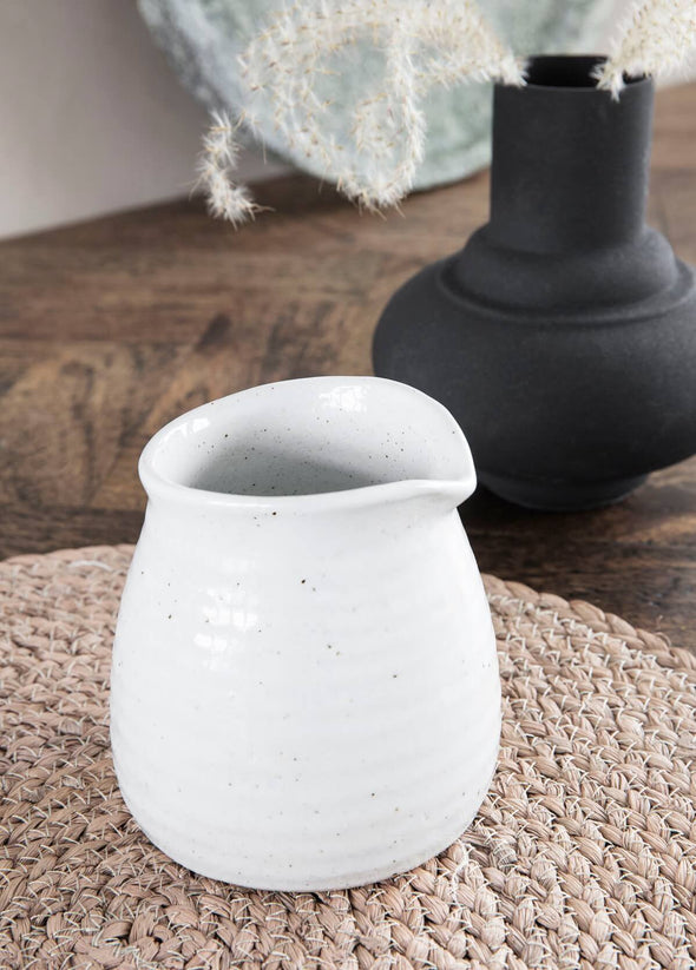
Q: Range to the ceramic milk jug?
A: 33.7 centimetres
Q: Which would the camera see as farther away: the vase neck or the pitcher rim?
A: the vase neck
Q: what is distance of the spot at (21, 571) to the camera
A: 48.2 centimetres
